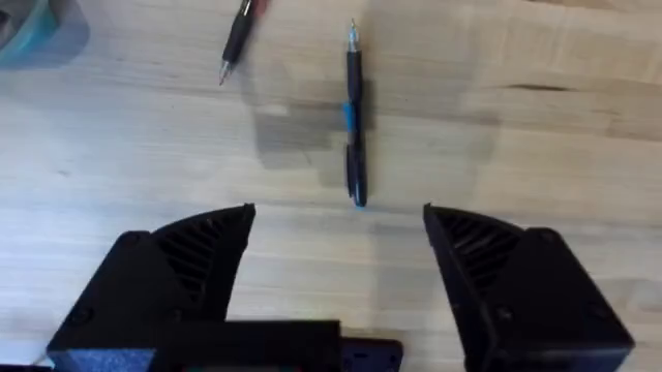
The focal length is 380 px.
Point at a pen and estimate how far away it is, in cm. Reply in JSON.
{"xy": [357, 174], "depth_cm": 31.2}
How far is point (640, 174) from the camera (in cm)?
33.1
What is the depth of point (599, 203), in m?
0.342
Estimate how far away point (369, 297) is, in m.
0.382
